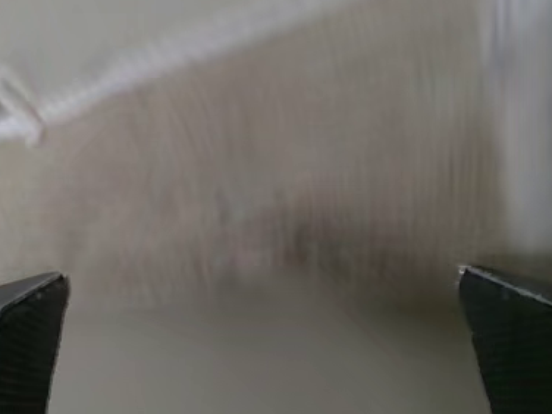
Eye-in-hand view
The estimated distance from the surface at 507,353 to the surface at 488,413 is 0.5 inches.
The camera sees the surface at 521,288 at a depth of 3.3 inches.
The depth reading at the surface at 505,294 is 3.4 inches.
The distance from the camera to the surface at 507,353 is 3.4 inches.
